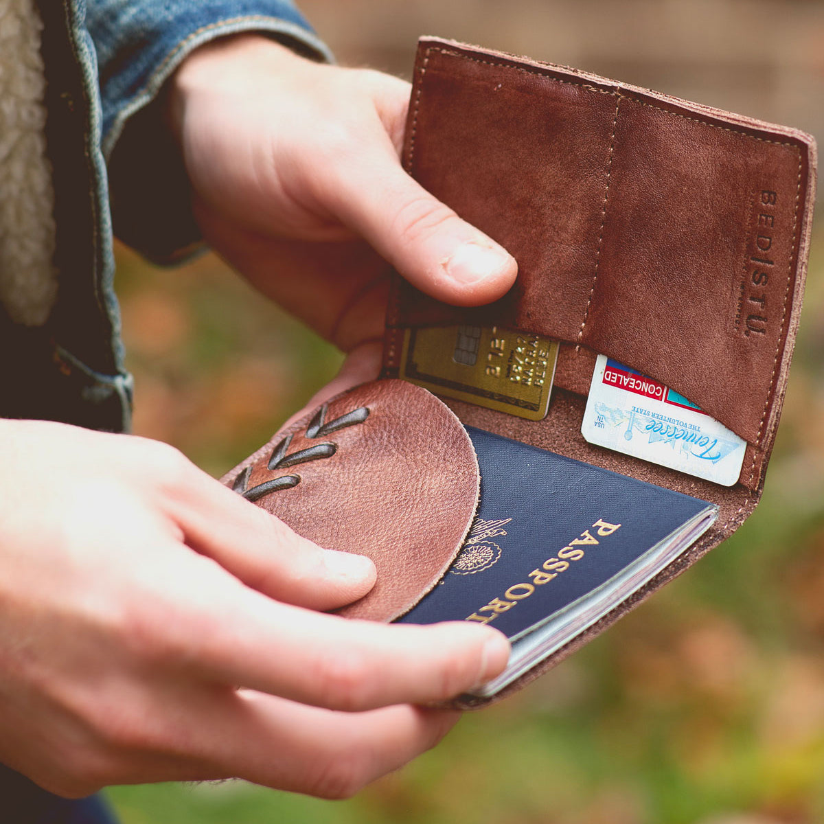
What's the distance to the gold credit card from the camera position (cm)?
About 48 cm.
